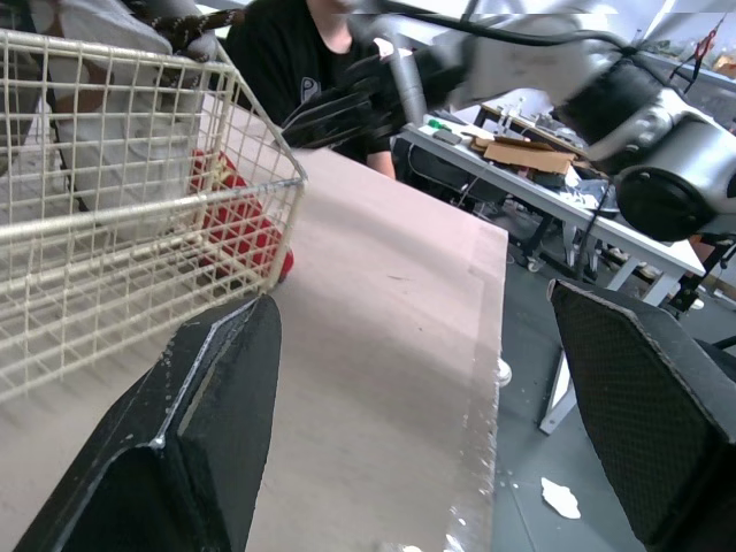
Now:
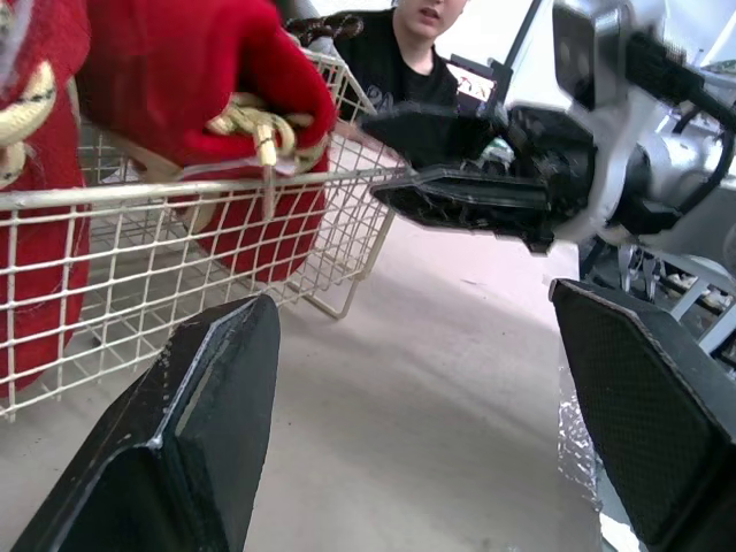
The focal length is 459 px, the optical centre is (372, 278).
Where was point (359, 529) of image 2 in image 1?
hidden
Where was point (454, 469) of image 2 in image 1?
[352, 474]
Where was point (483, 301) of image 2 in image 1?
[405, 297]
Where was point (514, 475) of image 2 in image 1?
[412, 474]
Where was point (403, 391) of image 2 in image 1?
[309, 398]
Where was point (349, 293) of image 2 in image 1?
hidden
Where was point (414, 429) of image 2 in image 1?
[316, 437]
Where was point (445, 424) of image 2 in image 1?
[349, 429]
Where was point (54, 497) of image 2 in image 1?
on the gripper
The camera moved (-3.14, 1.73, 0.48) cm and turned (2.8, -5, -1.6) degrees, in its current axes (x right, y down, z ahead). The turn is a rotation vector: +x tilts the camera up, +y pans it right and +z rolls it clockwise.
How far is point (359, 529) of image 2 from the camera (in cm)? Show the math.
In image 1: hidden, so can't triangulate
Depth by eye: about 16.8 cm
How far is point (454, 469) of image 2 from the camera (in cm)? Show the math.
In image 1: (352, 474)
Lens distortion: small
Corrected for the turn = (352, 474) rotated by (-2.8, 5, 1.6) degrees = (386, 501)
Shift in x = 386 - 454 = -68 px
Pixels from centre = 386 - 372 = 14 px
Depth = (focal length * move right - pixels from centre * move ahead) / shift = (459 * (-3.14) - 14 * 0.48) / (-68) = (-1441.26 - 6.72) / (-68) = -1447.98 / (-68) = 21.3 cm
